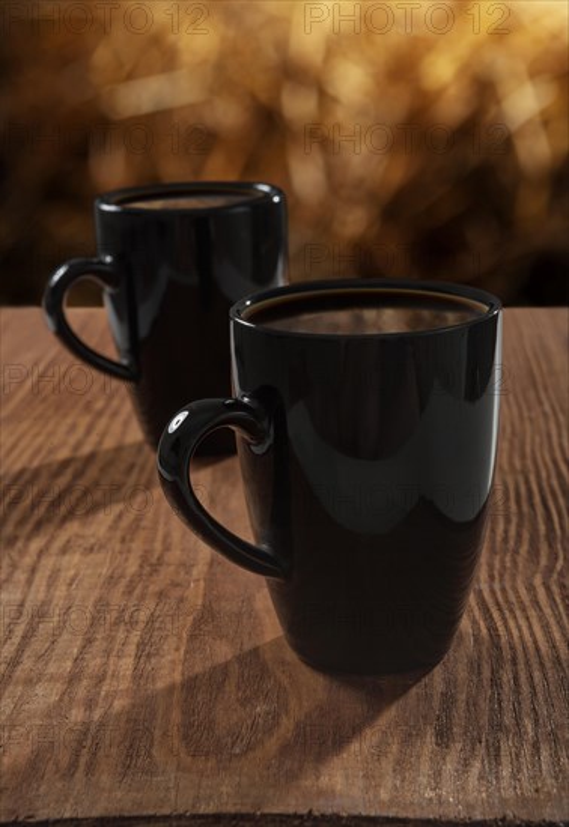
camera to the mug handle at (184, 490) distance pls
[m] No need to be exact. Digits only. 0.58
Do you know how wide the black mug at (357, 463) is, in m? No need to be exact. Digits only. 0.11
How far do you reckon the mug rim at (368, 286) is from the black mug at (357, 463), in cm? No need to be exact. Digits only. 8
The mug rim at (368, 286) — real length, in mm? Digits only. 93
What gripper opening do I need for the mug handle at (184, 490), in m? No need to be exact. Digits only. 0.04
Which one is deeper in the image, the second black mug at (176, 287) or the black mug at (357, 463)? second black mug
